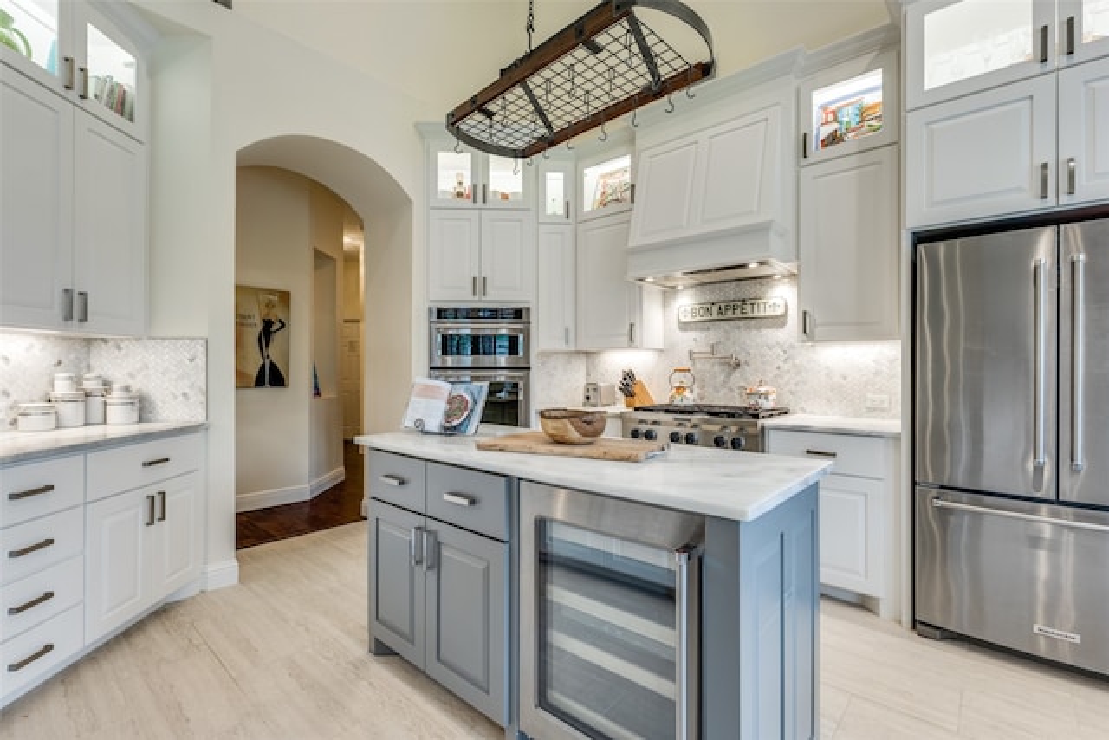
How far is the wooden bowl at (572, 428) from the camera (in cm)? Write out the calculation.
Endpoints: (540, 425), (606, 425)
Real size: about 22.7 cm
Size in pixels = 606 - 540 = 66 px
Focal length: about 520 px
Depth = focal length * real size / size in pixels = 520 * 22.7 / 66 = 178.8 cm
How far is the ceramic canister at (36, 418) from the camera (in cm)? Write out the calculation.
Endpoints: (15, 416), (57, 416)
Real size: about 20.2 cm
Size in pixels = 57 - 15 = 42 px
Depth = focal length * real size / size in pixels = 520 * 20.2 / 42 = 250.1 cm
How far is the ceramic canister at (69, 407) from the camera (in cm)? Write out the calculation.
Endpoints: (67, 391), (67, 428)
Real size: about 18.7 cm
Size in pixels = 428 - 391 = 37 px
Depth = focal length * real size / size in pixels = 520 * 18.7 / 37 = 262.8 cm
